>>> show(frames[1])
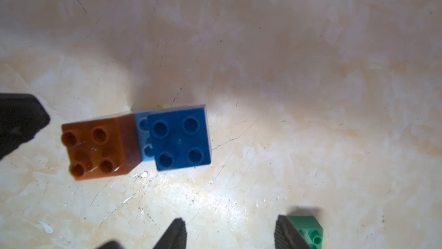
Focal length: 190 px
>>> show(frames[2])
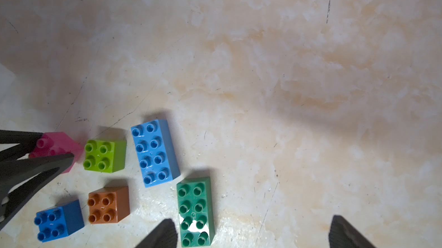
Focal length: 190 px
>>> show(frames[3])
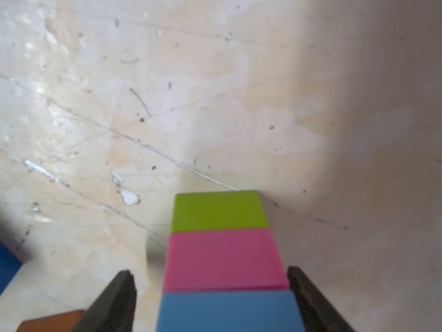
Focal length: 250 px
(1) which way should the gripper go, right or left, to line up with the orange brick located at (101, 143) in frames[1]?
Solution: Left.
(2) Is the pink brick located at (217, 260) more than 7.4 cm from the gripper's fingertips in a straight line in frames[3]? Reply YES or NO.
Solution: NO.
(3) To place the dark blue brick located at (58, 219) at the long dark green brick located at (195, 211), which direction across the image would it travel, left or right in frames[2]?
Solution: Right.
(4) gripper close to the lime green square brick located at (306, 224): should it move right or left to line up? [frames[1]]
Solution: Right.
